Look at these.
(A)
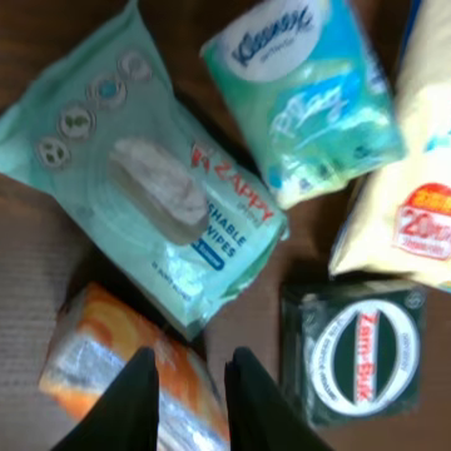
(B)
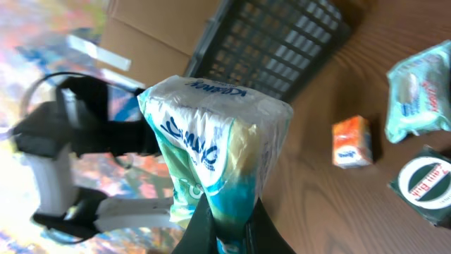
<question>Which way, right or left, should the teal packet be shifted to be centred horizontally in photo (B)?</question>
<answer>left</answer>
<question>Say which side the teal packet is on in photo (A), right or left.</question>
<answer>left</answer>
